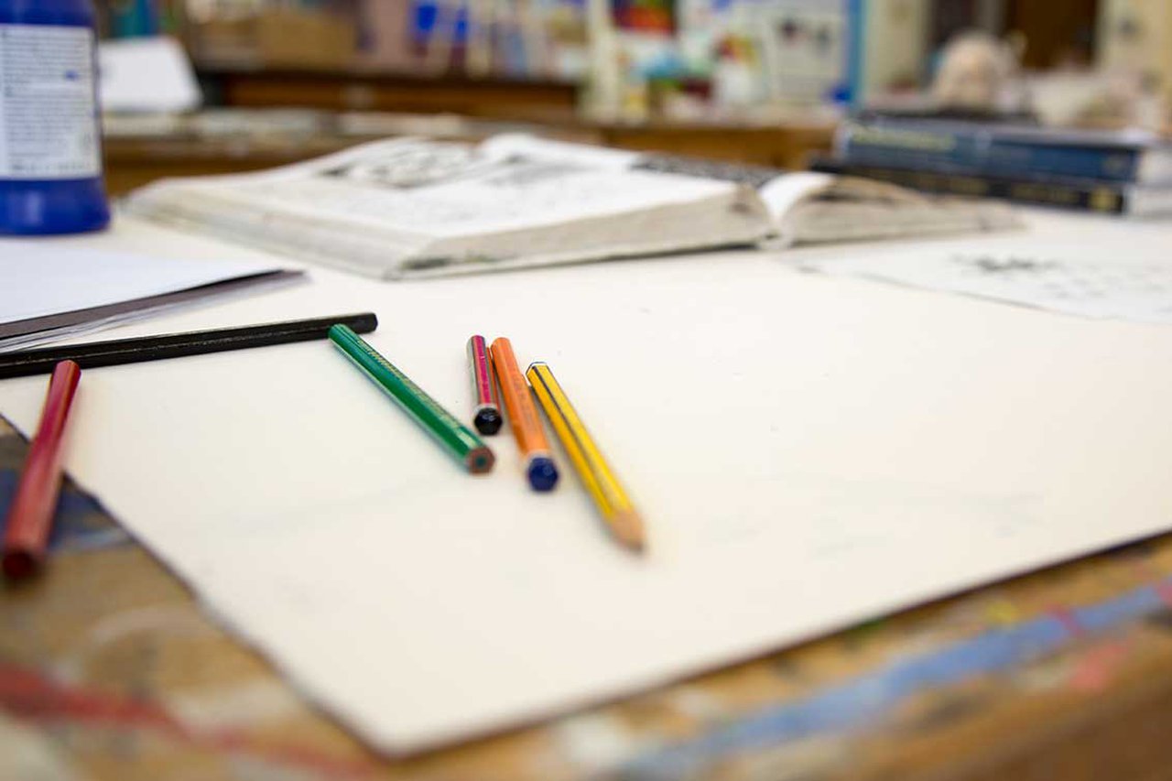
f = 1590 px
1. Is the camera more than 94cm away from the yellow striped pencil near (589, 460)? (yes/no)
No.
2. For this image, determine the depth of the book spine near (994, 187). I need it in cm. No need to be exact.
103cm.
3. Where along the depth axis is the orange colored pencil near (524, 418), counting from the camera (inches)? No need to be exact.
19in.
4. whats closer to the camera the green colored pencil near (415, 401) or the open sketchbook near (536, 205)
The green colored pencil.
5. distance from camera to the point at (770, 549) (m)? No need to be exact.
0.42m.
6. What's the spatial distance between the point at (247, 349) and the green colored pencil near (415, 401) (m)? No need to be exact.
0.10m.
